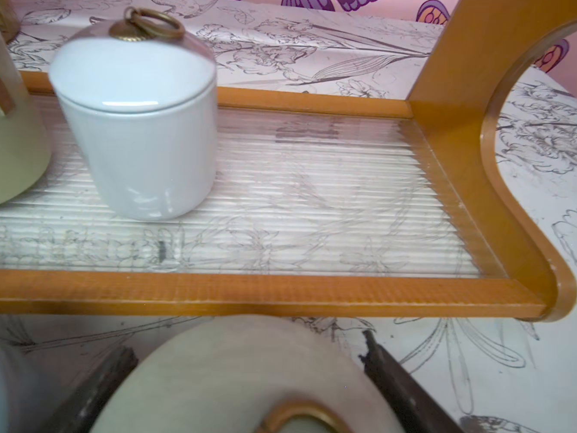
Give the lateral move that would center the gripper on the white canister located at x=131, y=72. (in centimeters)
left: 4.9 cm
Along the line the hand is pointing, how far ahead of the fingertips does the white canister located at x=131, y=72 lie in centimeters?
6.8 cm
From the camera's perspective on the wrist, up or down to point at the white canister located at x=131, y=72?
up
